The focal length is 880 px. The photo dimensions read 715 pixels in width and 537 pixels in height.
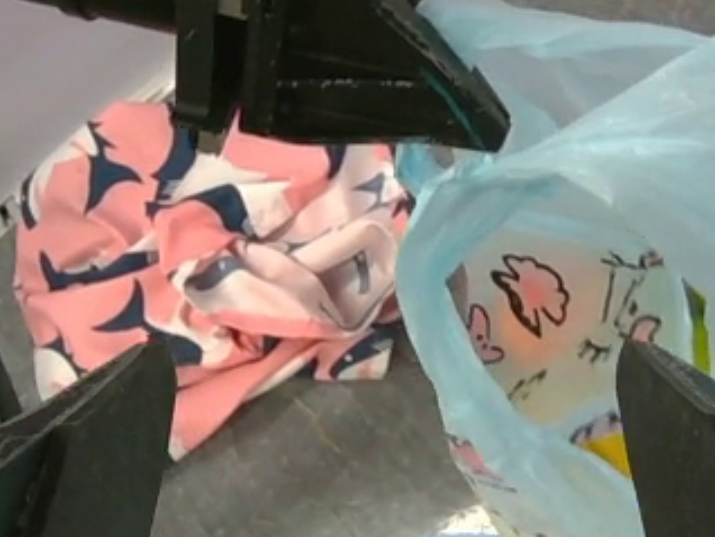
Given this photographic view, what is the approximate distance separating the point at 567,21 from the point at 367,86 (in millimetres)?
69

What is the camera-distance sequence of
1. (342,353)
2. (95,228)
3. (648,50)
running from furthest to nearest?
(95,228) > (342,353) > (648,50)

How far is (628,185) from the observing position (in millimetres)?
260

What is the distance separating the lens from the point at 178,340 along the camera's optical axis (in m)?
0.600

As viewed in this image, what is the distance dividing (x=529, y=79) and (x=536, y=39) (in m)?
0.015

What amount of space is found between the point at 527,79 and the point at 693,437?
7.68 inches

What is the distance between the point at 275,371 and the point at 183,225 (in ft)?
0.374

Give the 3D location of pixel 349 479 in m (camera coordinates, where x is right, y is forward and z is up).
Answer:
(-0.004, 0.560, -0.133)

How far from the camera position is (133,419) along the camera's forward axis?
0.127m

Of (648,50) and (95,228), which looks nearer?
(648,50)

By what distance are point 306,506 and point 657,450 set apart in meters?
0.463

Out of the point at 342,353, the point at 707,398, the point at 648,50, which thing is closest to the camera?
the point at 707,398

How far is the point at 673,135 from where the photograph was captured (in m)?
0.258

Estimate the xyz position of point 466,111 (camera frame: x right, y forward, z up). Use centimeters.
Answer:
(3.6, 28.2, 5.1)

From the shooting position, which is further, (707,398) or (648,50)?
(648,50)

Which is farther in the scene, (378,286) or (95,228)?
(95,228)

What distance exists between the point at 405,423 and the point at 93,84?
454 millimetres

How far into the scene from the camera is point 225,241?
581mm

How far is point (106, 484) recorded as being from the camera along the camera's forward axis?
11.6 centimetres

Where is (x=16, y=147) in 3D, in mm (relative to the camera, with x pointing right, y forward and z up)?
(-310, 816, 111)

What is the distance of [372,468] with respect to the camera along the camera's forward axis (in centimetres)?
55.6

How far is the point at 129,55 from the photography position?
2.647 ft

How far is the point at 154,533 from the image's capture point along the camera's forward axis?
59.6 centimetres
